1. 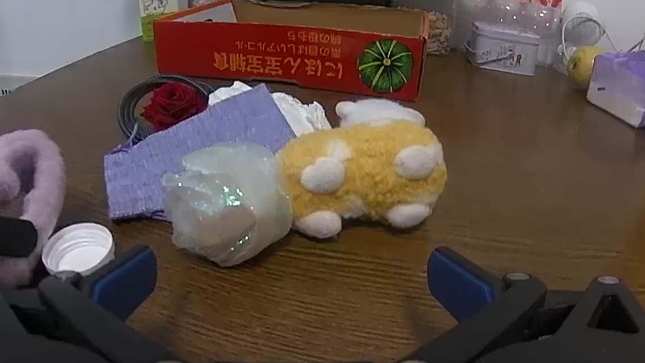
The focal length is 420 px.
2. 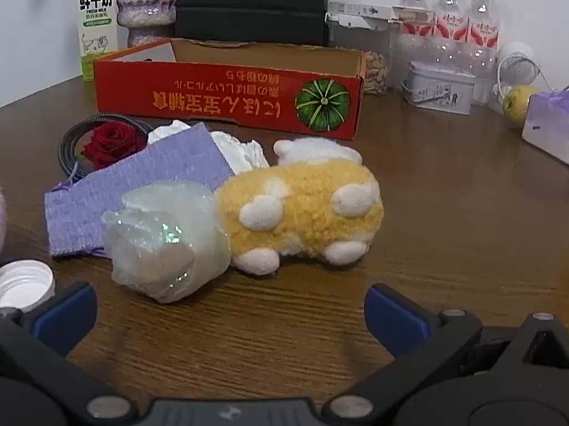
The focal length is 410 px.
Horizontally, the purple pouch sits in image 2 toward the right.
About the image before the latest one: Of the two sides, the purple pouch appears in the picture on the right.
